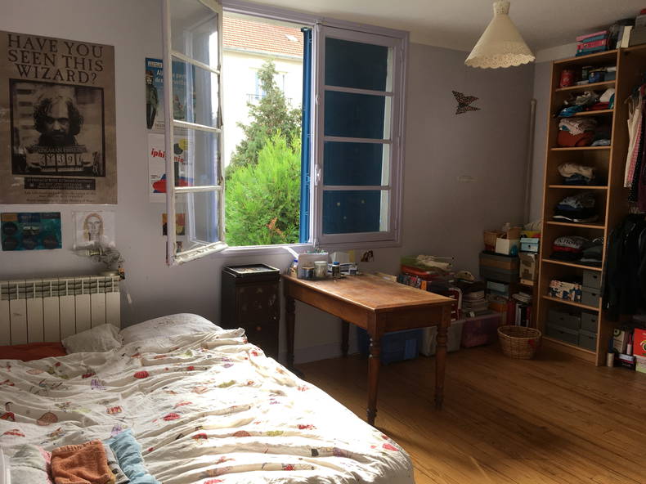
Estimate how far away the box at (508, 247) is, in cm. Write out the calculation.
Endpoints: (494, 246), (518, 246)
Real span ≈ 19.6 cm
Span in the image = 518 − 494 = 24 px
Focal length ≈ 540 px
Depth = focal length × real span / span in the image = 540 × 19.6 / 24 = 441.0 cm
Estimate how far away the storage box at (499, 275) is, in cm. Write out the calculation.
Endpoints: (480, 273), (518, 276)
Real span ≈ 31.6 cm
Span in the image = √((518 − 480)² + (276 − 273)²) = 38 px
Depth = focal length × real span / span in the image = 540 × 31.6 / 38 = 449.1 cm
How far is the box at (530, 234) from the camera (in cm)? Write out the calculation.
Endpoints: (521, 234), (540, 235)
Real span ≈ 15.8 cm
Span in the image = √((540 − 521)² + (235 − 234)²) = 19 px
Depth = focal length × real span / span in the image = 540 × 15.8 / 19 = 449.1 cm
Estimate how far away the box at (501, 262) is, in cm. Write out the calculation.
Endpoints: (479, 259), (518, 264)
Real span ≈ 32.3 cm
Span in the image = √((518 − 479)² + (264 − 259)²) = 39 px
Depth = focal length × real span / span in the image = 540 × 32.3 / 39 = 447.2 cm
